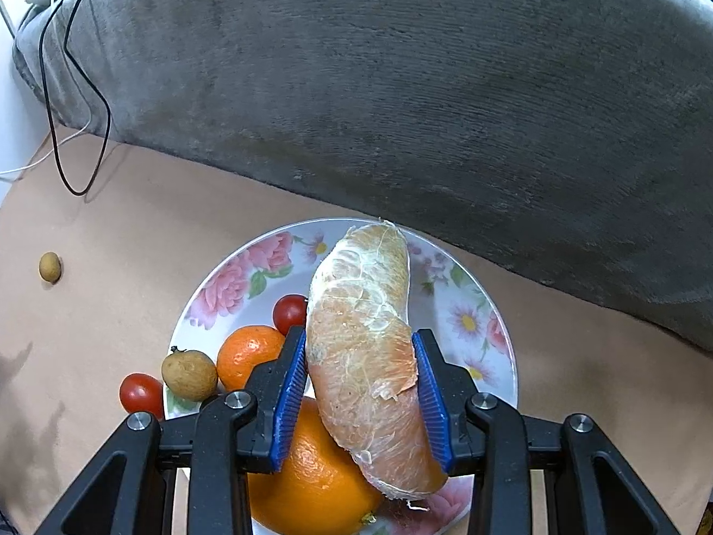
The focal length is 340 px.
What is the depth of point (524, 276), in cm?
19.3
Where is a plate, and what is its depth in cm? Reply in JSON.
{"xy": [224, 284], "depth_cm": 17.6}
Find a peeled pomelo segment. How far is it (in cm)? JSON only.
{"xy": [371, 360], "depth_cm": 9.8}
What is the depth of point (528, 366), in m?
0.16
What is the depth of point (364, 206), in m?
0.21
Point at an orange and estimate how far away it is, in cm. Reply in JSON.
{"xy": [308, 491], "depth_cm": 9.2}
